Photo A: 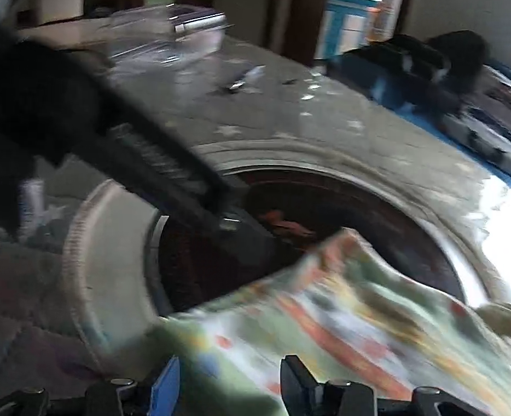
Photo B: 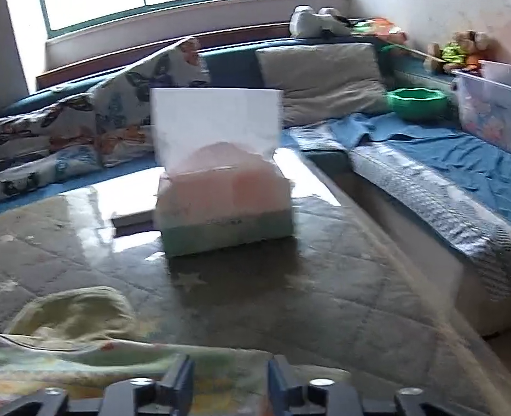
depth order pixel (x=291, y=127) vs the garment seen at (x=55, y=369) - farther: pixel (x=291, y=127)
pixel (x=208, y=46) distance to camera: 2178 mm
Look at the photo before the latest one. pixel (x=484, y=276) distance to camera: 288 mm
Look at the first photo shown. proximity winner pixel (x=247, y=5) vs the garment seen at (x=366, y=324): the garment seen at (x=366, y=324)
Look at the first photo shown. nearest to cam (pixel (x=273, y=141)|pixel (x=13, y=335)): pixel (x=13, y=335)
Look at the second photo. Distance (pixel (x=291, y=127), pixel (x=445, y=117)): 685 mm
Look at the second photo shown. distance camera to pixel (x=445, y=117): 1605 mm
